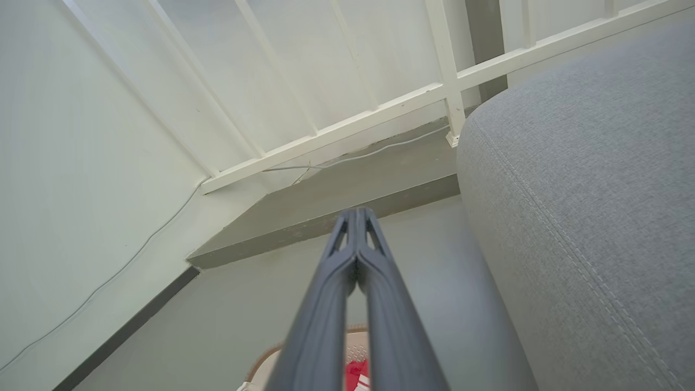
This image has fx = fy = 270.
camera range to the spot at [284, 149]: 77.7 centimetres.
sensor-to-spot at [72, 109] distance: 63.3 centimetres.
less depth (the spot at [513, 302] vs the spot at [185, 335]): The spot at [513, 302].
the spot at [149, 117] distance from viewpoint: 73.8 centimetres.
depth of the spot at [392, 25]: 77.2 centimetres.
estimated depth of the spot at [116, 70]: 65.9 centimetres.
